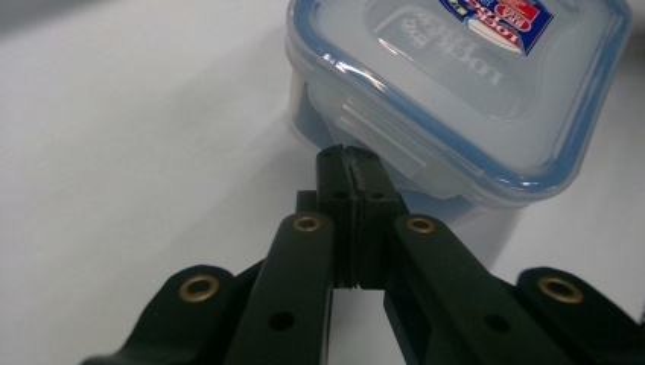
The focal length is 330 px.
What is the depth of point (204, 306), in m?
0.056
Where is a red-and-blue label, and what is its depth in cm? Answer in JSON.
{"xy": [511, 22], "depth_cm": 11.3}
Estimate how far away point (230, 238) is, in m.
0.112
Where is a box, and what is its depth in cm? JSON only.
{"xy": [455, 84], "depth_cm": 9.9}
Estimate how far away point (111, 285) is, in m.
0.099
